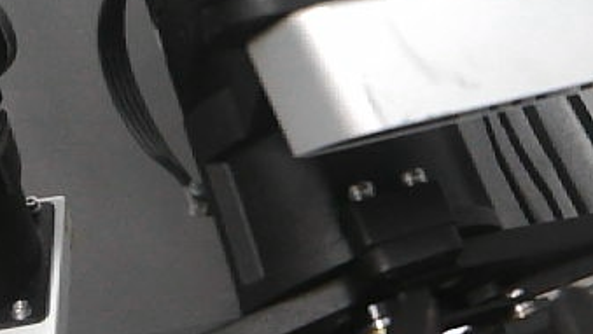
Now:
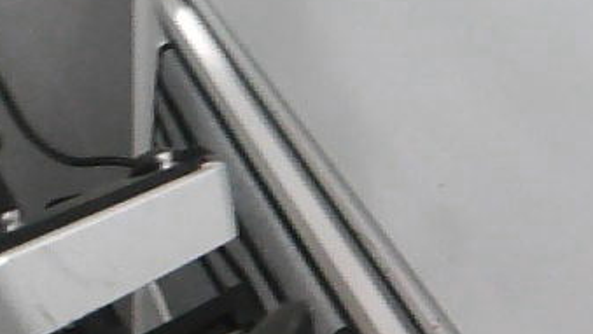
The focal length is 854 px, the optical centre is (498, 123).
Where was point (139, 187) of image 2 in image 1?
moved
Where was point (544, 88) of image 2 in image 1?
out of view
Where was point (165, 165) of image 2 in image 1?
moved
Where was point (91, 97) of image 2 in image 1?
out of view
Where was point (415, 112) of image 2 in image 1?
out of view
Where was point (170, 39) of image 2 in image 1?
out of view
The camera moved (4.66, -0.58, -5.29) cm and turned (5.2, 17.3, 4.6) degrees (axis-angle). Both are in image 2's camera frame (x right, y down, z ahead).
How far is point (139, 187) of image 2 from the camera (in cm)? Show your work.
In image 1: it moved, so can't triangulate
Depth by eye ≈ 21.7 cm
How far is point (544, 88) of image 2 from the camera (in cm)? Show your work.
In image 1: out of view, so can't triangulate
Depth by eye ≈ 33.4 cm
